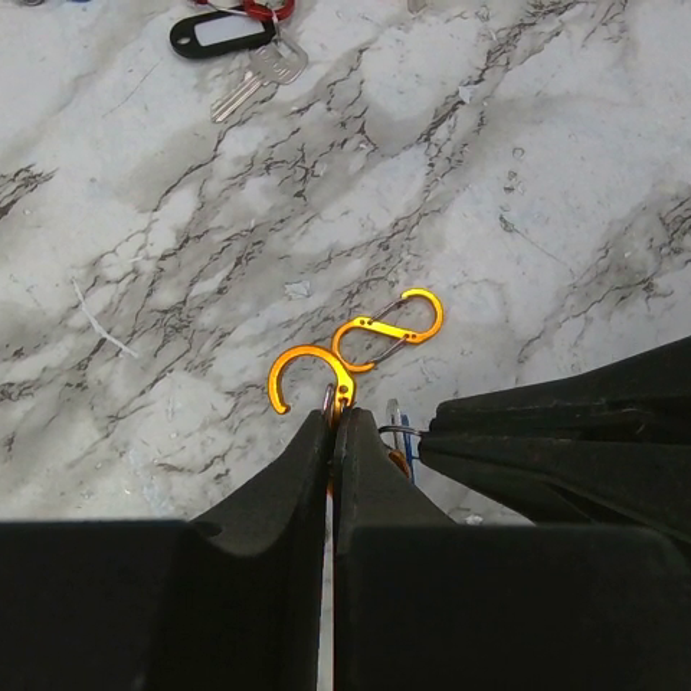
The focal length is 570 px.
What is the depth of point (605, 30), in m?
0.27
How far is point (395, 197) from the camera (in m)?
0.25
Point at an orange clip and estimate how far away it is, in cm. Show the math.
Pixel: (406, 337)
Edge pixels: (378, 312), (398, 349)
Apparent size = √((398 − 378)² + (349 − 312)²) = 42 px
Actual size ≈ 1.8 cm
Depth = focal length × actual size ÷ apparent size = 570 × 1.8 ÷ 42 = 24.4 cm
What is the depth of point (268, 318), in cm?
24.0
